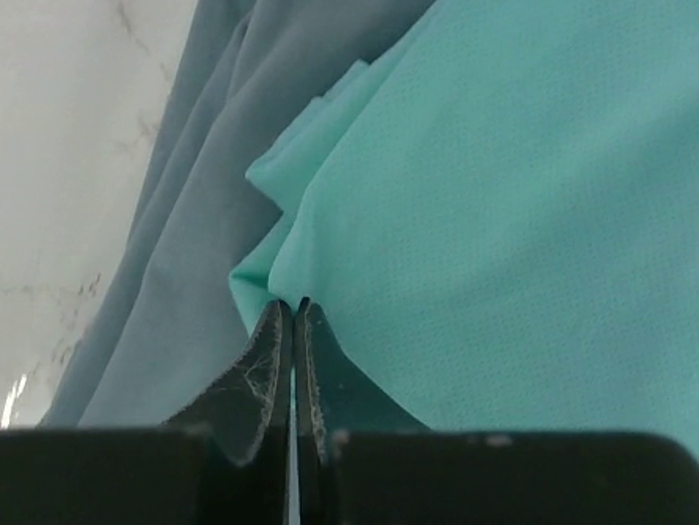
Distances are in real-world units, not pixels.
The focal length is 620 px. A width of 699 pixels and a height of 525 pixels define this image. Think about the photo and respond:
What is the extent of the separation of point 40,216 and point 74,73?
0.151 ft

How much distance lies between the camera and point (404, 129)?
5.97 inches

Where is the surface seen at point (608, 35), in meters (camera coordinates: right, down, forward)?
(0.069, -0.060, 0.165)

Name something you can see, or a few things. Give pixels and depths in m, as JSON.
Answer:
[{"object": "slate t-shirt", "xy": [275, 41], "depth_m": 0.160}, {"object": "teal t-shirt", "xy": [556, 167], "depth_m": 0.167}]

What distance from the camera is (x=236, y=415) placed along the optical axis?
0.081m

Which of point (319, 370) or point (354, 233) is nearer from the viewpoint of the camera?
point (319, 370)

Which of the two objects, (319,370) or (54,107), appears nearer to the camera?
(319,370)

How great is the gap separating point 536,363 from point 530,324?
0.036ft

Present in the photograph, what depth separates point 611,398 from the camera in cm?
18.0

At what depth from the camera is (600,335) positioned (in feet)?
0.579

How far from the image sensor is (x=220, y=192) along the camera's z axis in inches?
6.66

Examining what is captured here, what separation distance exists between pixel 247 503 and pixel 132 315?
13.9cm

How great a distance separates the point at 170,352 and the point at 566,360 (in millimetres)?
111

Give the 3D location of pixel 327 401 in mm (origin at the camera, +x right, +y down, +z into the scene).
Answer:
(-3, 19, 87)

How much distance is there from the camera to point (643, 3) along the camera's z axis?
0.166 m

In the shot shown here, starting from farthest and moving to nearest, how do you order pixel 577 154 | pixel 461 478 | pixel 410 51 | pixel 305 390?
pixel 577 154 > pixel 410 51 > pixel 305 390 > pixel 461 478

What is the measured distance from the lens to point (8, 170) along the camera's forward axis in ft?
0.583

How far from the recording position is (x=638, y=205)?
0.176 metres
